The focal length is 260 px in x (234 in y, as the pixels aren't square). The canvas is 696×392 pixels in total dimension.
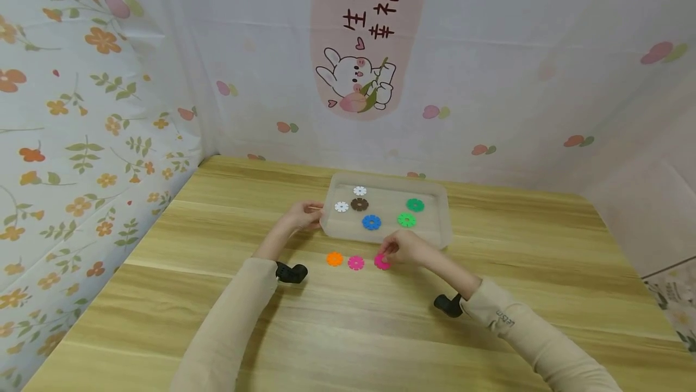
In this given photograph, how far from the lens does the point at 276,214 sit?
0.583m

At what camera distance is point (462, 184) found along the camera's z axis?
674 mm

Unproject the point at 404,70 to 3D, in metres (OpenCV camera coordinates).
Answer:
(0.106, -0.245, 0.446)

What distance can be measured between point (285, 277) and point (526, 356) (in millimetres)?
335

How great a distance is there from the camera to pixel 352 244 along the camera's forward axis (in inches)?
20.90

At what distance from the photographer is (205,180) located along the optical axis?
630 millimetres

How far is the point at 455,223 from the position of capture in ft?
1.904

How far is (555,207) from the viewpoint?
608 millimetres

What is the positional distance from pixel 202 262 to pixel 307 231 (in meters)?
0.212

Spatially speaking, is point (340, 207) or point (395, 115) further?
point (340, 207)

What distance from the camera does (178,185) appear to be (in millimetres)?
623

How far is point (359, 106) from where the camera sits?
52.5 centimetres

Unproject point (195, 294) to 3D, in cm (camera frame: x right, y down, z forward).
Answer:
(-26.4, 19.3, 45.3)

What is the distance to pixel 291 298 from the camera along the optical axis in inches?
17.88

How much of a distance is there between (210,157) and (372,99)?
47.1 cm

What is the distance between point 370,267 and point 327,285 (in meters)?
0.093

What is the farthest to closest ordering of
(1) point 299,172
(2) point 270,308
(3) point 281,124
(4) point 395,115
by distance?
(1) point 299,172 → (3) point 281,124 → (4) point 395,115 → (2) point 270,308

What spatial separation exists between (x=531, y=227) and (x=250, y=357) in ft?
2.038

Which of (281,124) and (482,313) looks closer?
(482,313)

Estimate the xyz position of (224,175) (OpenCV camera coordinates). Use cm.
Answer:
(-30.4, -5.9, 64.9)

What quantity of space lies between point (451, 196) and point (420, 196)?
0.091m

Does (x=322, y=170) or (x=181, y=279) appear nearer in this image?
(x=181, y=279)

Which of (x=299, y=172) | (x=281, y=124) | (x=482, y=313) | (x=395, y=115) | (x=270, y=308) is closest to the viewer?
(x=482, y=313)
